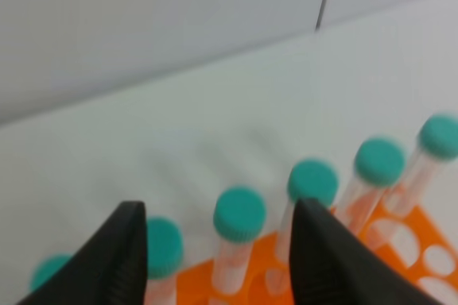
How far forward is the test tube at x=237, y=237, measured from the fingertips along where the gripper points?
5.6cm

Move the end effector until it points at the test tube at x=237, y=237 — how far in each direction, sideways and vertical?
right by 0.9cm; down by 4.3cm

